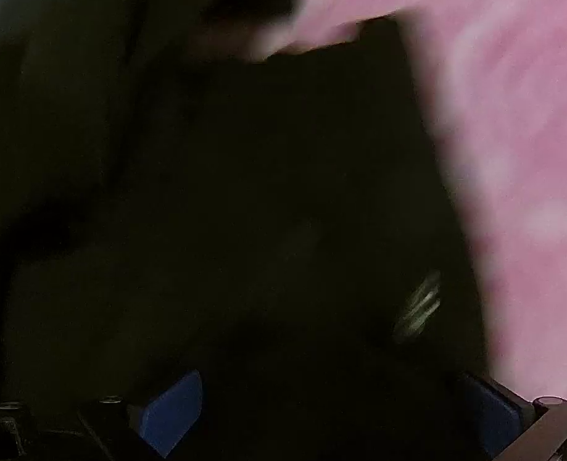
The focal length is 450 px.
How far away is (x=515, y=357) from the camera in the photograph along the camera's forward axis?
0.157 metres

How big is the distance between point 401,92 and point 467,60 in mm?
40

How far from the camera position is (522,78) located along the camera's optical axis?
0.609 ft

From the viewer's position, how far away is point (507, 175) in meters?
0.177

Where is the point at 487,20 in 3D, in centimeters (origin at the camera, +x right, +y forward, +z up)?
(10.0, 20.1, 10.9)

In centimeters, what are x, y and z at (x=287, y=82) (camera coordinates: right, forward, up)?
(0.1, 20.2, 6.7)

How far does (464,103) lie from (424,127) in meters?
0.026

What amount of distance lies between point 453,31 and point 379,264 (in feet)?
0.432

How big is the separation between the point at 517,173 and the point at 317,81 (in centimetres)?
9.6

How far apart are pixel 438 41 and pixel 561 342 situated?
150 millimetres

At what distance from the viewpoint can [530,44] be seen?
0.624 ft

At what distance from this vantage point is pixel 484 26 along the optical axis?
0.658 ft

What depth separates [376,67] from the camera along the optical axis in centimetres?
20.2

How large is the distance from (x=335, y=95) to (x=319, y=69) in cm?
1.8

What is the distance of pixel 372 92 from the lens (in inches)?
7.70

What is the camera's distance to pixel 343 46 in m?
0.210

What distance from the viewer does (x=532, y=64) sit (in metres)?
0.186

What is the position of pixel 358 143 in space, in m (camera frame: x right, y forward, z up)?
(0.030, 0.183, 0.035)
